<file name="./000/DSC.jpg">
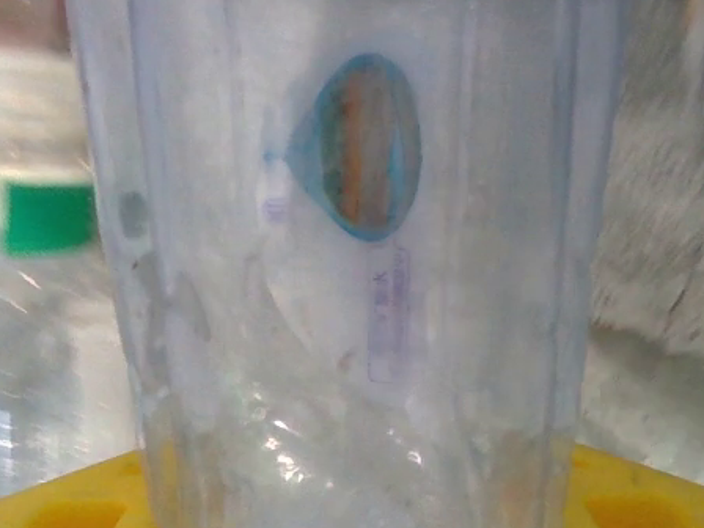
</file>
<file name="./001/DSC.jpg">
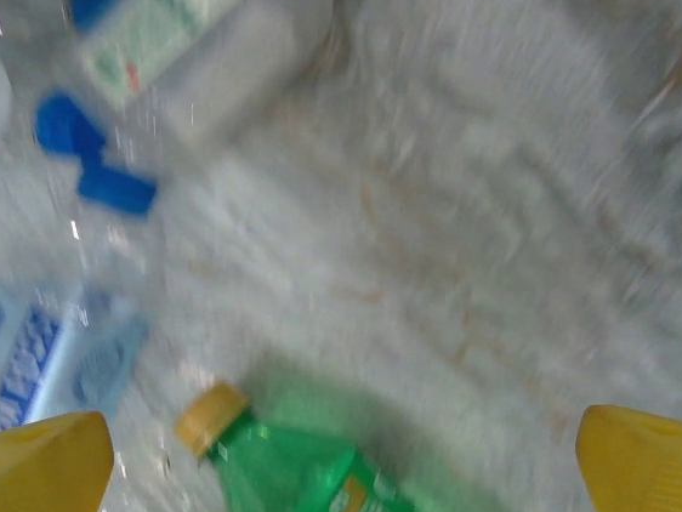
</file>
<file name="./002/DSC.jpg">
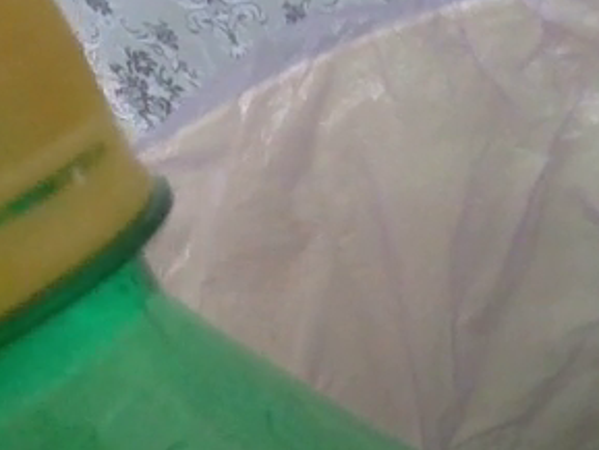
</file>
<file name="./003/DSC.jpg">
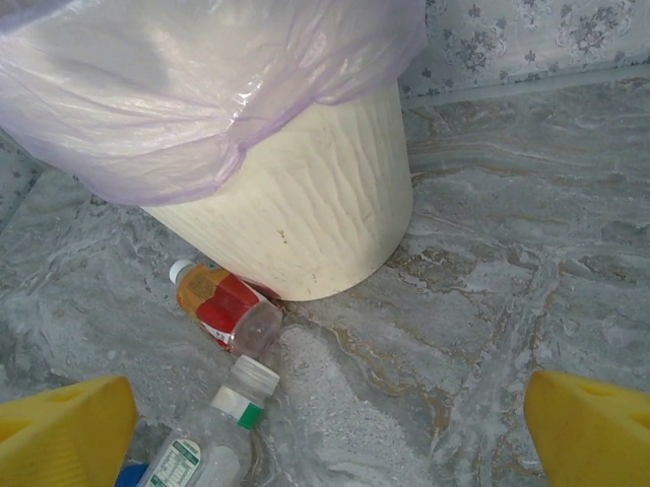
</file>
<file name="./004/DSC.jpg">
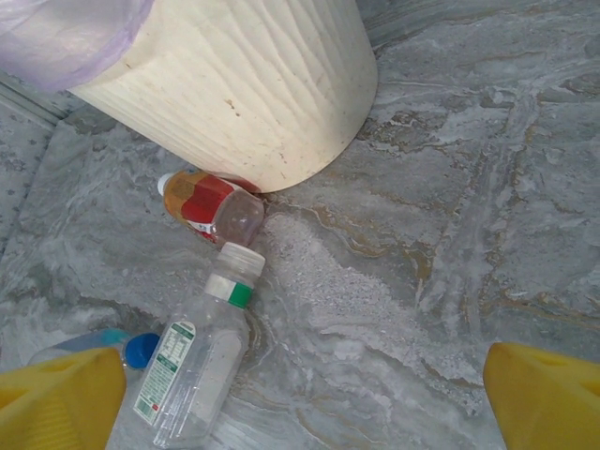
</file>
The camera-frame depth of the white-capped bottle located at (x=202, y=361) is 0.28 m.
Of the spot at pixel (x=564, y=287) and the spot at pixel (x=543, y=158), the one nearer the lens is the spot at pixel (x=564, y=287).
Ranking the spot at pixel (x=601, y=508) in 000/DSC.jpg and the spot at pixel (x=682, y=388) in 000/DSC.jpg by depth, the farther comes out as the spot at pixel (x=682, y=388) in 000/DSC.jpg.
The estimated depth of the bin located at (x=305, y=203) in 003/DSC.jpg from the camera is 0.26 m.
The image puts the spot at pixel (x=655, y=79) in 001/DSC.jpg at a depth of 0.20 m.
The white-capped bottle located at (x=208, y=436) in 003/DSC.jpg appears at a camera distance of 0.30 m.
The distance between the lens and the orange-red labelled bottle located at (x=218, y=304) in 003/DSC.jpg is 0.35 m.
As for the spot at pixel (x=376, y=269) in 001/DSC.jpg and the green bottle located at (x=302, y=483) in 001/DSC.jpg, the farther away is the spot at pixel (x=376, y=269) in 001/DSC.jpg.
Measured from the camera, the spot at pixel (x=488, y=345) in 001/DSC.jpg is 0.21 m away.
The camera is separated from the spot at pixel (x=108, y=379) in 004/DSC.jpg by 0.09 m.
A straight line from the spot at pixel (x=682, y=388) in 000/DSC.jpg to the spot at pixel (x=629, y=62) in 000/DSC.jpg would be 0.06 m long.
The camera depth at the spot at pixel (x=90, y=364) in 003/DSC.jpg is 0.44 m.
